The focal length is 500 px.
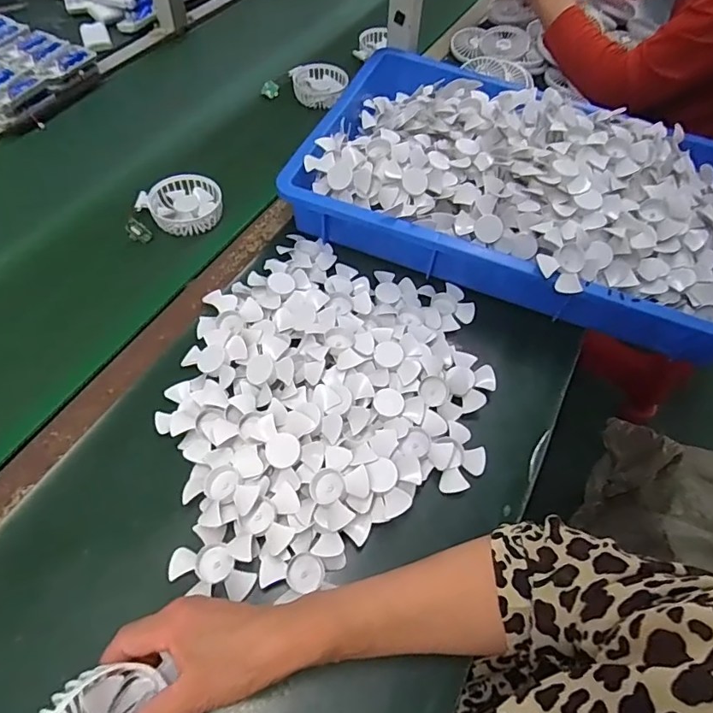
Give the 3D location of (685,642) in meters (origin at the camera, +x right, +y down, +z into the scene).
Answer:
(0.161, 0.140, 0.246)

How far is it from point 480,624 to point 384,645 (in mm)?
71

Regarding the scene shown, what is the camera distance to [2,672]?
38.6 centimetres

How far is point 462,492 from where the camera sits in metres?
0.478

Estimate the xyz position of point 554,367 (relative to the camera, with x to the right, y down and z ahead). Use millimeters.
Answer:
(228, 12, 570)

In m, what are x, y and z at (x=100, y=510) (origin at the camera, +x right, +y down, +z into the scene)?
(-0.226, 0.136, 0.452)

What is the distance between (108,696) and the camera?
1.121 feet

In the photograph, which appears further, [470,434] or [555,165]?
[555,165]

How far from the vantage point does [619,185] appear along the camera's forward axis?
57.9cm

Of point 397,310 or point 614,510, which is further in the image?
point 614,510

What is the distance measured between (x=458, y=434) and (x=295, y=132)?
53.1 cm

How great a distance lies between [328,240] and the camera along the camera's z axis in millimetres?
640

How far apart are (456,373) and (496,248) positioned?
0.513 feet

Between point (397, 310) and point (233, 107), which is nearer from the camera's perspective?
point (397, 310)

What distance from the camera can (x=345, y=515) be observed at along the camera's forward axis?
17.12 inches

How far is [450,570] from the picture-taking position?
37.9 cm

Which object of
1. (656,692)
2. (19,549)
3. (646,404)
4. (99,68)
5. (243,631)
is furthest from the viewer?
(646,404)

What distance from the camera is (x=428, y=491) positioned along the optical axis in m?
0.476

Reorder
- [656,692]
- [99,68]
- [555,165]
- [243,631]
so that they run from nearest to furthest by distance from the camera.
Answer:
[656,692], [243,631], [555,165], [99,68]

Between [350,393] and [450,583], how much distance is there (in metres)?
0.192

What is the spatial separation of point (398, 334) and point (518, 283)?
15.1 centimetres

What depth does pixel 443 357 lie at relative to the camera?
1.777ft

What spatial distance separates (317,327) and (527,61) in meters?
0.696
